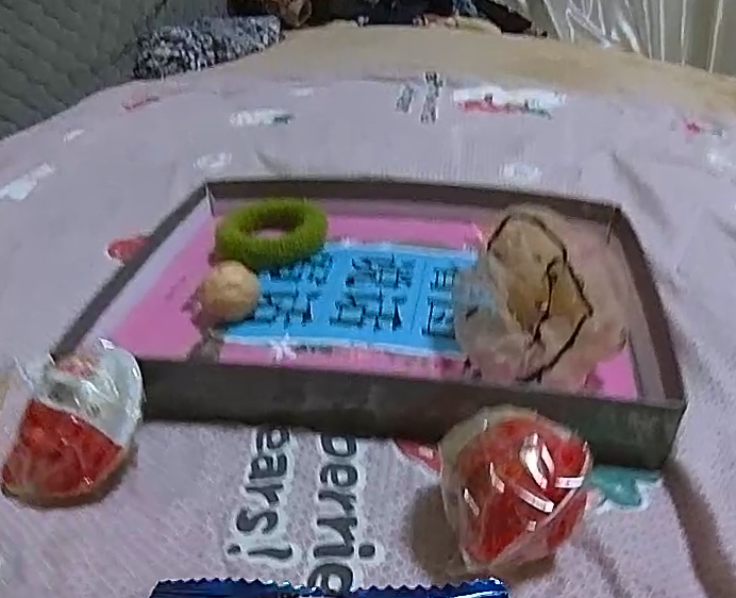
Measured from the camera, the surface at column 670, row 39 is 2273 millimeters away.
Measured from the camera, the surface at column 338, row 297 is 387 millimeters away.
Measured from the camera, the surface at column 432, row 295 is 387 millimeters away.
